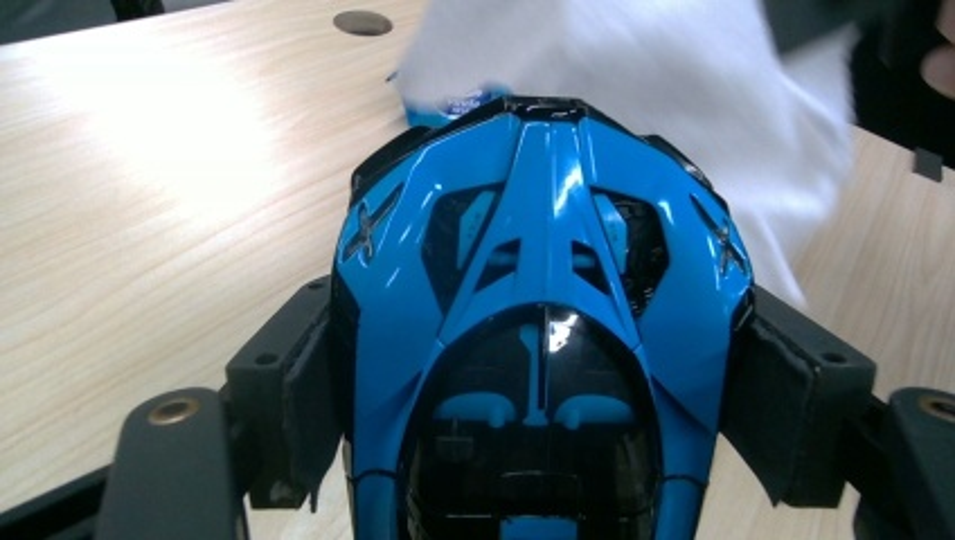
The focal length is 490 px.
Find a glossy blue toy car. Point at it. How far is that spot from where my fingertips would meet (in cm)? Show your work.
Where the fingertips would meet: at (519, 302), depth ≈ 11.4 cm
Glossy blue toy car: at (541, 275), depth ≈ 6.8 cm
Ahead = object depth - fingertip depth = 6.8 - 11.4 = -4.6 cm
Right of the fingertips ≈ -0.1 cm
Down from the fingertips ≈ -0.7 cm
Distance = √(ahead² + right² + down²) = √((-4.6)² + (-0.1)² + (-0.7)²) = 4.7 cm
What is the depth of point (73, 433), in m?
0.173
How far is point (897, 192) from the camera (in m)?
0.375
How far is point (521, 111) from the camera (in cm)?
7.1
